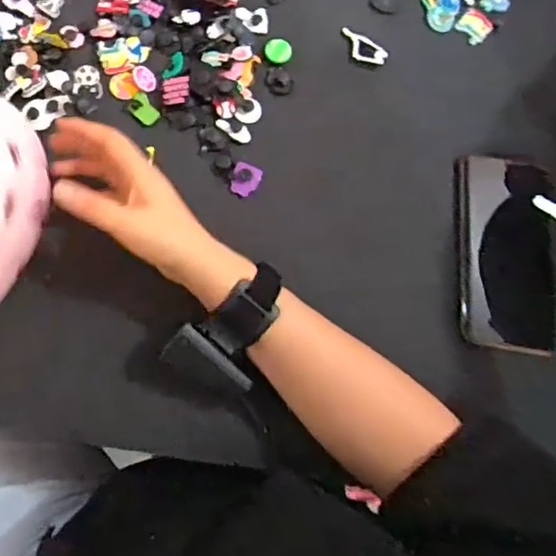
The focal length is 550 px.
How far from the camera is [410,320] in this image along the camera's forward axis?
1.652ft

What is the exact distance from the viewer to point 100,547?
1.620 ft

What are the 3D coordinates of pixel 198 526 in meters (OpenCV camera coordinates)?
(-0.070, 0.195, 0.487)

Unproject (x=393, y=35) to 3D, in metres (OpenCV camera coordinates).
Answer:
(0.107, -0.231, 0.517)

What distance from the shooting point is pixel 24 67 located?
1.449 ft

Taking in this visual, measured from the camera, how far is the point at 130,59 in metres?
0.462

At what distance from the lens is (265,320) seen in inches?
15.76

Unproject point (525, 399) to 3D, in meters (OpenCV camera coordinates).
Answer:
(0.230, 0.108, 0.619)

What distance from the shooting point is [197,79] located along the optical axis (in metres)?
0.460

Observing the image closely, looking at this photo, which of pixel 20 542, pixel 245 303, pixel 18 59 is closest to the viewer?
pixel 245 303

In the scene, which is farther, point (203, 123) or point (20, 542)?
point (20, 542)

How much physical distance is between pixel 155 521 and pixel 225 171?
0.984 feet

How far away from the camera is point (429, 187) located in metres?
0.510

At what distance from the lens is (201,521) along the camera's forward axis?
486 mm

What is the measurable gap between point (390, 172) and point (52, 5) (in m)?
0.351

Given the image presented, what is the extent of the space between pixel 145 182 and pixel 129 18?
0.199 meters

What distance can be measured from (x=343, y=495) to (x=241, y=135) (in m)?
0.288

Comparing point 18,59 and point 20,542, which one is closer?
point 18,59

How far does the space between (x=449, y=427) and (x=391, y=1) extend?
377mm

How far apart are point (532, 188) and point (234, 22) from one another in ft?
1.013

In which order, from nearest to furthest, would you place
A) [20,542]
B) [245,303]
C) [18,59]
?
[245,303] < [18,59] < [20,542]

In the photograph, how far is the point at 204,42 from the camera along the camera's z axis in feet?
1.562
